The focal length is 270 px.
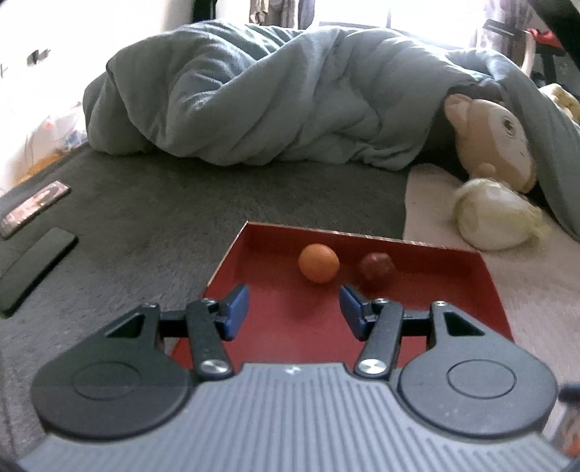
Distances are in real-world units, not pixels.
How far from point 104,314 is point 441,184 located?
483mm

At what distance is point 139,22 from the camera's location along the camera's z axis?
46.53 inches

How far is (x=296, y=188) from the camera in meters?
0.37

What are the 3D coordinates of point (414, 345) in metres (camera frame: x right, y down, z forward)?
(0.095, 0.096, 0.181)

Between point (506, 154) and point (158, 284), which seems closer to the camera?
point (158, 284)

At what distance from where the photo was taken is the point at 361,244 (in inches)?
9.49

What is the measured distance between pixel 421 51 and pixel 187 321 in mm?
519

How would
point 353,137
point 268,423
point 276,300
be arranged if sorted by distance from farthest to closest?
point 353,137
point 276,300
point 268,423

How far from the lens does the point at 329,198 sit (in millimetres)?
349

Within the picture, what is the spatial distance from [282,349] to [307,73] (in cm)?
34.1

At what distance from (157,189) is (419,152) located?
44.1cm

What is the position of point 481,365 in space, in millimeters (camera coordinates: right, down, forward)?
(46, 34, 47)

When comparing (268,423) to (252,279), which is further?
(252,279)

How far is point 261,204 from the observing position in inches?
13.11

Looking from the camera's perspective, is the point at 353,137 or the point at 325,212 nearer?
the point at 325,212

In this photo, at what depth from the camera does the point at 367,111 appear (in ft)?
1.37

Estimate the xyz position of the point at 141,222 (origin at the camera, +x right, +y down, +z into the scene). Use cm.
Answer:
(-18.8, -0.1, 29.5)

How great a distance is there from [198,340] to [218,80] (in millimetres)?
344

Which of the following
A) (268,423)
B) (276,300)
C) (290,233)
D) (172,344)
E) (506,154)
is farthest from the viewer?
(506,154)

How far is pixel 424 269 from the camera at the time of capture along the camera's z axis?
0.24 meters

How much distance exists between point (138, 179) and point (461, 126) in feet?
1.69

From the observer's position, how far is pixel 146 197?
0.34m

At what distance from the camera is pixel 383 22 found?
1688 millimetres
